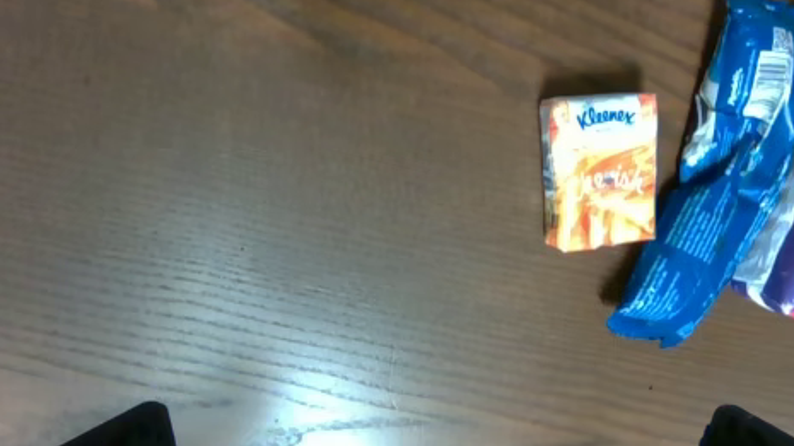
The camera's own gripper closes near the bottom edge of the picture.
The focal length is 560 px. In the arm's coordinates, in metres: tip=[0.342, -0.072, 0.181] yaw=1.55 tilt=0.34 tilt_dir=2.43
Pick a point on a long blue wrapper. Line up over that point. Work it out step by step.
Long blue wrapper: at (755, 89)
Spot straight below the gripper: (350, 230)
Error right in the image ≈ 0.194 m
Error up in the image ≈ 0.072 m
Image right, in the arm's axes = (cos(yaw), sin(yaw)) = (cos(1.55), sin(1.55)) = (0.021, 1.000)
Image up, in the arm's axes = (-sin(yaw), cos(yaw)) = (-1.000, 0.021)
Move = error right × image right + error up × image up = 0.194 × (0.021, 1.000) + 0.072 × (-1.000, 0.021) = (-0.068, 0.196) m
New position = tip + move = (0.342, -0.072) + (-0.068, 0.196) = (0.274, 0.124) m
Length of the move = √((-0.068)² + 0.196²) = 0.207 m
Already lined up (within 0.02 m)? 0.207 ≥ 0.02, so no
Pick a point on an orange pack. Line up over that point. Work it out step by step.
Orange pack: at (598, 129)
Spot straight below the gripper: (350, 230)
Error right in the image ≈ 0.113 m
Error up in the image ≈ 0.052 m
Image right, in the arm's axes = (cos(yaw), sin(yaw)) = (cos(1.55), sin(1.55)) = (0.021, 1.000)
Image up, in the arm's axes = (-sin(yaw), cos(yaw)) = (-1.000, 0.021)
Move = error right × image right + error up × image up = 0.113 × (0.021, 1.000) + 0.052 × (-1.000, 0.021) = (-0.050, 0.114) m
New position = tip + move = (0.342, -0.072) + (-0.050, 0.114) = (0.292, 0.042) m
Length of the move = √((-0.050)² + 0.114²) = 0.124 m
Already lined up (within 0.02 m)? 0.124 ≥ 0.02, so no
